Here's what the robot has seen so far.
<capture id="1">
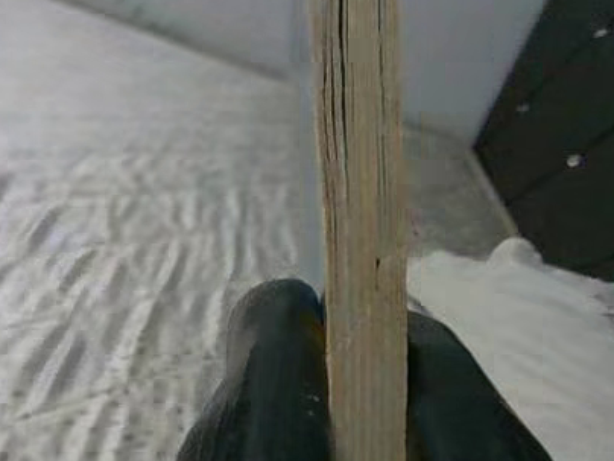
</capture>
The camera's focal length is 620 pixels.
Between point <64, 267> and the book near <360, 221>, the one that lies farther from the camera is point <64, 267>.
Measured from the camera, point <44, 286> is 613 mm away.
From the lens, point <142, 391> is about 544 mm away.
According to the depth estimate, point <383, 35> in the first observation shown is 77 mm from the camera.
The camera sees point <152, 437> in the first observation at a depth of 507 mm.
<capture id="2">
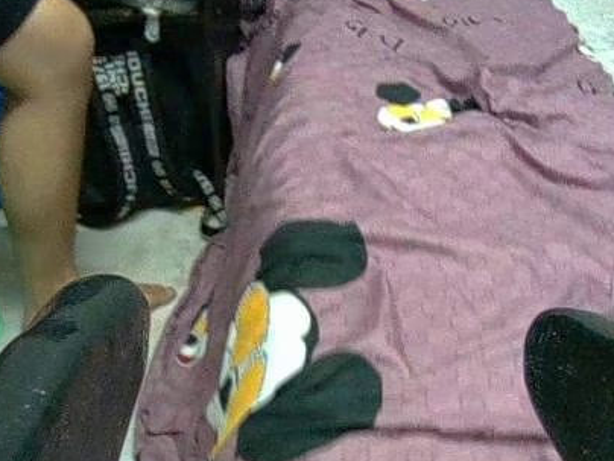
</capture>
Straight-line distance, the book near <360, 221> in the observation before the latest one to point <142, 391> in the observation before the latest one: 521 mm.
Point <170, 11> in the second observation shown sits 1095 mm from the camera.
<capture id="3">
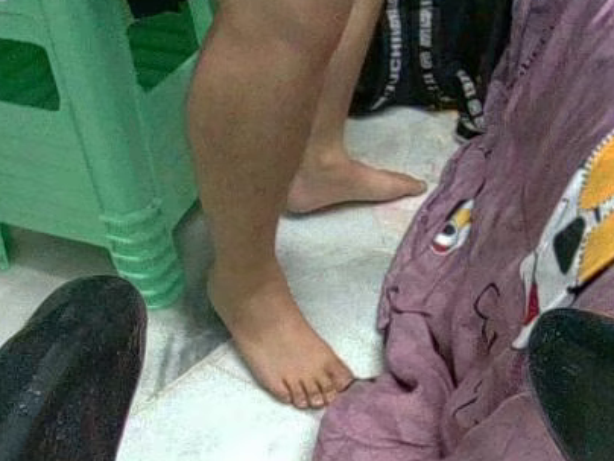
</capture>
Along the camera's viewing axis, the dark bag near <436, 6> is 1127 mm out.
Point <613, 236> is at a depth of 378 mm.
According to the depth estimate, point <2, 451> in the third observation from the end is 449 mm from the camera.
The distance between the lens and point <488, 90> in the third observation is 1212 mm.
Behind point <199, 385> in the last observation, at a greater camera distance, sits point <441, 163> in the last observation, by 359 mm.
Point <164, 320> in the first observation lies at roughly 634 mm from the camera.
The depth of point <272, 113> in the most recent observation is 538 mm.
